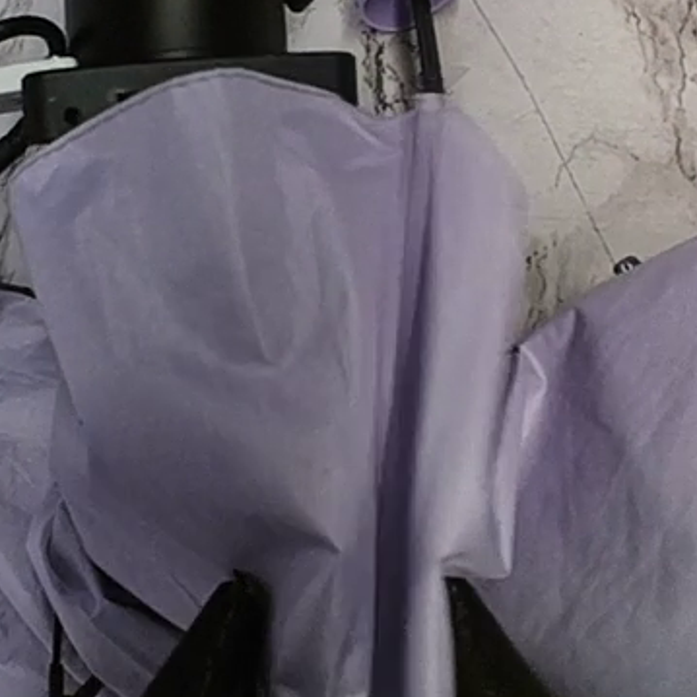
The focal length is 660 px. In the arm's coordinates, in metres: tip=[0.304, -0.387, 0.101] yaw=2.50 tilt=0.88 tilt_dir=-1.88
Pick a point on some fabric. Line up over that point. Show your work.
Fabric: pixel (263, 373)
Where the gripper would land: (344, 610)
Offset right in the image ≈ -0.008 m
Offset up in the image ≈ 0.037 m
Image right, in the arm's axes = (cos(yaw), sin(yaw)) = (cos(2.50), sin(2.50)) = (-0.801, 0.598)
Image up, in the arm's axes = (-sin(yaw), cos(yaw)) = (-0.598, -0.801)
Move = offset right × image right + offset up × image up = -0.008 × (-0.801, 0.598) + 0.037 × (-0.598, -0.801) = (-0.016, -0.034) m
Goal = tip + move = (0.304, -0.387) + (-0.016, -0.034) = (0.288, -0.421) m
Length of the move = √((-0.016)² + (-0.034)²) = 0.038 m
Already lined up (within 0.02 m)? 0.038 ≥ 0.02, so no
